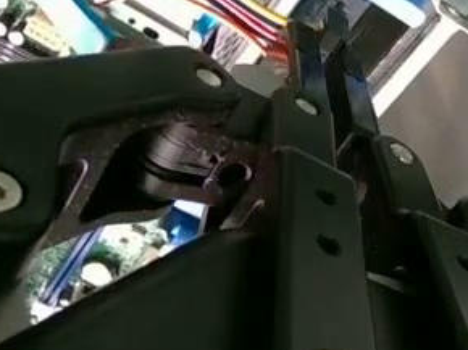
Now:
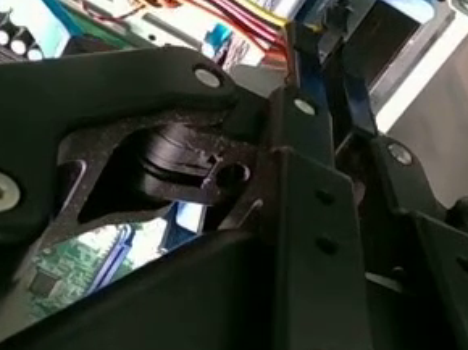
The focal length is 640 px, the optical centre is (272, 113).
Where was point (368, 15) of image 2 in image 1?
[362, 17]
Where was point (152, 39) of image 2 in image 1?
[132, 23]
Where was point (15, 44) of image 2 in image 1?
out of view
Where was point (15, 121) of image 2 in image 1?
on the gripper
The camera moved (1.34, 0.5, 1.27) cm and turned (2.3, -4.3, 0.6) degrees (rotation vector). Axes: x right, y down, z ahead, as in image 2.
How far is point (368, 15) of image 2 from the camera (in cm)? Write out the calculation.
Same point in image 1: (362, 17)
Lens distortion: small
With the camera's turn undone = (362, 17) rotated by (-2.3, 4.3, -0.6) degrees = (410, 41)
Disparity in x = 410 − 368 = 42 px
Pixels from centre = 410 − 272 = 138 px
Depth = (focal length × move right − pixels from centre × move ahead) ÷ disparity = (640 × 1.34 − 138 × 1.27) ÷ 42 = (857.6 − 175.26) ÷ 42 = 682.34 ÷ 42 = 16.2 cm
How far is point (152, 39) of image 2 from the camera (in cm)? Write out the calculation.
Same point in image 1: (132, 23)
Lens distortion: small
With the camera's turn undone = (132, 23) rotated by (-2.3, 4.3, -0.6) degrees = (181, 51)
Disparity in x = 181 − 152 = 29 px
Pixels from centre = 181 − 272 = -91 px
Depth = (focal length × move right − pixels from centre × move ahead) ÷ disparity = (640 × 1.34 − (-91) × 1.27) ÷ 29 = (857.6 − (-115.57)) ÷ 29 = 973.17 ÷ 29 = 33.6 cm
